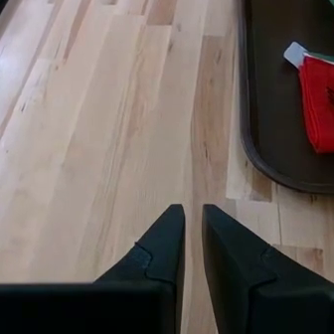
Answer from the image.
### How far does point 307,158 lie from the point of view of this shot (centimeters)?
31.7 cm

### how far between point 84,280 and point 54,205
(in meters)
0.085 m

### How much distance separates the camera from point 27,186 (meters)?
0.343 m

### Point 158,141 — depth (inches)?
13.8 in

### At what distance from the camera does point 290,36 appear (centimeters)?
39.7 cm

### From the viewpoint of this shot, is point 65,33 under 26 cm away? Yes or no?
No

